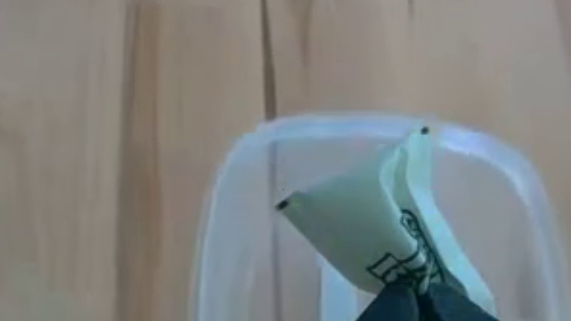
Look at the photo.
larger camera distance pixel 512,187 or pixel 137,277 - pixel 512,187
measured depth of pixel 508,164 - 213 millimeters
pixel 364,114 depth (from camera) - 212 millimeters
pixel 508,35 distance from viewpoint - 236 millimeters
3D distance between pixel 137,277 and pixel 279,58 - 85 millimeters
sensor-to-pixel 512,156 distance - 214 millimeters
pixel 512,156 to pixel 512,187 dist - 12 millimeters
